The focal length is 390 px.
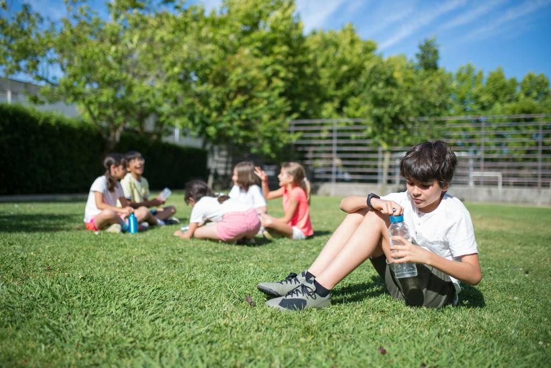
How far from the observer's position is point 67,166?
554 inches

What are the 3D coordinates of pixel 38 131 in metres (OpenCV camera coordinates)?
(-7.72, -1.69, 12.76)

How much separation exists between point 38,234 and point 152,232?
57.4 inches

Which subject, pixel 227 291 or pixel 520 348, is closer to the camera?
pixel 520 348

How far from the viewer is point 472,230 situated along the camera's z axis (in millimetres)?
2549

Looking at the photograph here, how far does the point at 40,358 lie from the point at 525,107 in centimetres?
2389

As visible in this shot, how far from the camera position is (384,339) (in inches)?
86.7

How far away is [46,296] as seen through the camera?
2570 mm

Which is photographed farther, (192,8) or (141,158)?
(192,8)

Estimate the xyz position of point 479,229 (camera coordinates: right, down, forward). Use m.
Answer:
(4.02, 0.90, 7.73)

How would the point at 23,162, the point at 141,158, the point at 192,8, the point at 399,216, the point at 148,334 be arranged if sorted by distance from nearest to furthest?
the point at 148,334 → the point at 399,216 → the point at 141,158 → the point at 23,162 → the point at 192,8

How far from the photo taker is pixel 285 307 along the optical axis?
2586 mm

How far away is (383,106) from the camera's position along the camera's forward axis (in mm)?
16516

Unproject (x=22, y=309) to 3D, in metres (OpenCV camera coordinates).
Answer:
(-1.52, 0.76, 2.35)

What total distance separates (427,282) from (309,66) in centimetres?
2383

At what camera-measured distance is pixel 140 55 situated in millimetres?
15070

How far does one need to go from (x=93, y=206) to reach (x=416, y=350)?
194 inches

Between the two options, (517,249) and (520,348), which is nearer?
(520,348)

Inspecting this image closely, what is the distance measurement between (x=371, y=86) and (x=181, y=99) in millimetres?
8295

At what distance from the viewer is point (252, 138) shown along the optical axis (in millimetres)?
18766

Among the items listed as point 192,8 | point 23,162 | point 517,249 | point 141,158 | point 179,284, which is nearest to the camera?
point 179,284

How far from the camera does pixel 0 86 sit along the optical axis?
699 inches

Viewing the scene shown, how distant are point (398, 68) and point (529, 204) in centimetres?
1543
